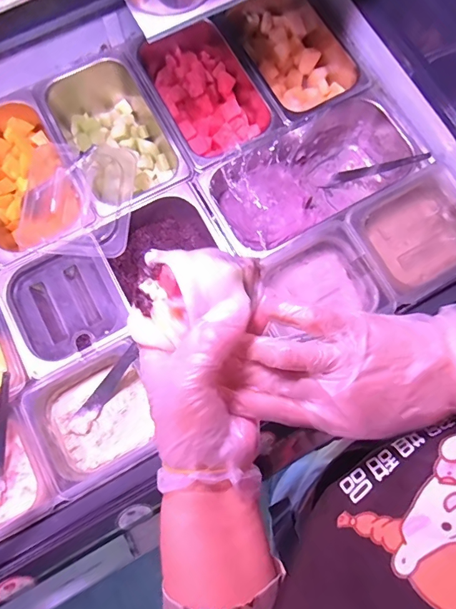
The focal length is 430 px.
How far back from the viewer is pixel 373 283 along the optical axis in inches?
24.02

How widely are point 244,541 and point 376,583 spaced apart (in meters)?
0.079

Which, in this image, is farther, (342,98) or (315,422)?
(342,98)

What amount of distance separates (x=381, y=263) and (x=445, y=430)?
0.364 meters

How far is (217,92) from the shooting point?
2.364 ft

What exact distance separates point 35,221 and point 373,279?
512 millimetres

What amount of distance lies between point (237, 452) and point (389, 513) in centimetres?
10.6

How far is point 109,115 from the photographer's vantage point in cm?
72.8

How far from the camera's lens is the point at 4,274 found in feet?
2.022

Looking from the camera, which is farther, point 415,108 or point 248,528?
point 415,108

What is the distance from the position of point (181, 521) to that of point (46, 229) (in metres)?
0.523

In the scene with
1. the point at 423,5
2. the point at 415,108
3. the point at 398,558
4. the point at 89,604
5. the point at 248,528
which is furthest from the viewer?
the point at 89,604

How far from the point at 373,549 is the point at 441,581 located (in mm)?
45

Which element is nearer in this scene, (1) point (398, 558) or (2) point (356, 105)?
(1) point (398, 558)

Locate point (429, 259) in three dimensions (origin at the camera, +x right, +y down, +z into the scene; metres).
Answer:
(0.303, -0.067, 0.639)

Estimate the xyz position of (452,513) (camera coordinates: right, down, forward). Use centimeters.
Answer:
(13.0, 12.1, 24.7)

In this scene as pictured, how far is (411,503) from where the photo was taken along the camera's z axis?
0.883 ft

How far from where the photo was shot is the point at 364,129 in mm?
719

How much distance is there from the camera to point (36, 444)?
1.866ft

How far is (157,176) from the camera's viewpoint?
0.717 m

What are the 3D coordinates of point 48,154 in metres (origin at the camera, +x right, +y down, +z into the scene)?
(-0.302, -0.252, 0.714)

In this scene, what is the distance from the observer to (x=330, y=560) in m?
0.266

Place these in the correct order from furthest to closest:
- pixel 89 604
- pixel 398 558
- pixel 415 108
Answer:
1. pixel 89 604
2. pixel 415 108
3. pixel 398 558
